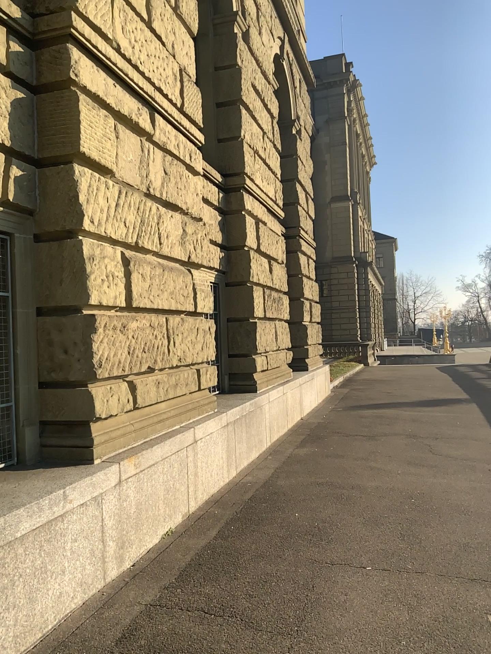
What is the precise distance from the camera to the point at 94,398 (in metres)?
3.67

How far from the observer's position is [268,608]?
3.06 m

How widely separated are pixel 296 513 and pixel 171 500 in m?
1.07

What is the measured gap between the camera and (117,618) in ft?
9.66

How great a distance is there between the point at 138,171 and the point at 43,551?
2.97 meters

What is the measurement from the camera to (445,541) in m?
3.92

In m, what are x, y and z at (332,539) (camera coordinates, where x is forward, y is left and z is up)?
(4.00, -0.65, -1.61)

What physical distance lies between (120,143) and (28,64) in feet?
2.86

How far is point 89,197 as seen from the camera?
380 cm

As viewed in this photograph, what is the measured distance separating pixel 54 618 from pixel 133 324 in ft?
6.55

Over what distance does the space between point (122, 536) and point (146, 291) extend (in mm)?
1825

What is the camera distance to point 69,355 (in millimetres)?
3688

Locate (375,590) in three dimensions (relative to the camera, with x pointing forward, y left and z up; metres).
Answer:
(3.25, -0.78, -1.61)

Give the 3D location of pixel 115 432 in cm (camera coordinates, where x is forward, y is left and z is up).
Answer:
(388, 92, -80)

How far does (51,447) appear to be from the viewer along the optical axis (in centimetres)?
367

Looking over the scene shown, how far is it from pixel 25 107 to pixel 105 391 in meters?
1.98

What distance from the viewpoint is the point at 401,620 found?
291 centimetres

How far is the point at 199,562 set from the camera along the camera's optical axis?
3.65m
